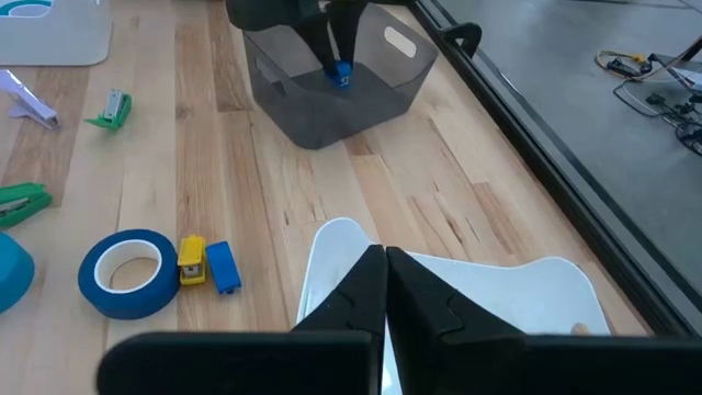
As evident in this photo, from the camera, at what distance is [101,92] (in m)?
0.385

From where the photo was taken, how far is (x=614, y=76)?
9.075 ft

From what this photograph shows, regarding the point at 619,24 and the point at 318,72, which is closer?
the point at 318,72

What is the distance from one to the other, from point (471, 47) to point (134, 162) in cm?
54.3

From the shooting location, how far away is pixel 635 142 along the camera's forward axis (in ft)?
7.388

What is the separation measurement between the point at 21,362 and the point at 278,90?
0.946 ft

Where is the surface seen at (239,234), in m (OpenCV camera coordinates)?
(-0.097, 0.030, 0.311)

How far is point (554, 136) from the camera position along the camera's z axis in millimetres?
2131

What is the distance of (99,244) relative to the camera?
0.256 m

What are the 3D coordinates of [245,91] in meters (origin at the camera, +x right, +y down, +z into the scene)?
(-0.128, -0.131, 0.431)

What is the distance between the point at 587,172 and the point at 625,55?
174.0 centimetres

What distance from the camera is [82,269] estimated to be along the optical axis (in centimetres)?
24.4

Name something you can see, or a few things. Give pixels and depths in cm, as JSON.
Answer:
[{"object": "glossy white tray", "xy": [516, 291], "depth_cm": 28.0}]

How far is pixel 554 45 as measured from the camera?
292.7 cm

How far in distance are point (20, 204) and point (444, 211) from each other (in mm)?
367

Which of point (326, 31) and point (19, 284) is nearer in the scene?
point (19, 284)

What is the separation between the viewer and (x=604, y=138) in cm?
221.8

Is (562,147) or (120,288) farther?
(562,147)
